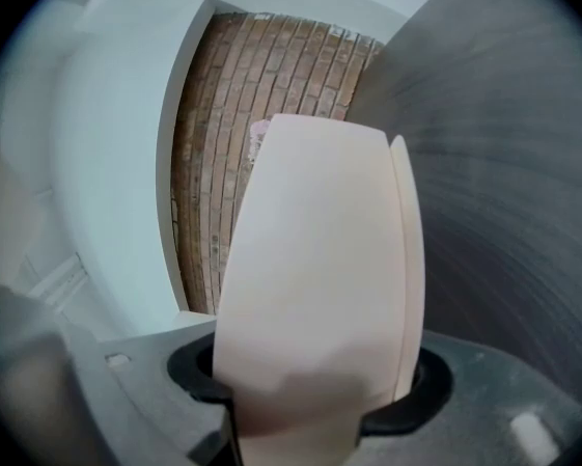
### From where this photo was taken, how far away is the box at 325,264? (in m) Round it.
0.07 m.

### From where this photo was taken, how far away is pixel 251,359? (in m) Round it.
0.06 m.

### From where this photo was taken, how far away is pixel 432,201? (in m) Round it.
0.11 m.

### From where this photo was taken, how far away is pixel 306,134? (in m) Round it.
0.10 m.

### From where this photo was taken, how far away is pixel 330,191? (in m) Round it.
0.08 m.

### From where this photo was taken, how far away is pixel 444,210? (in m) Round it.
0.09 m.

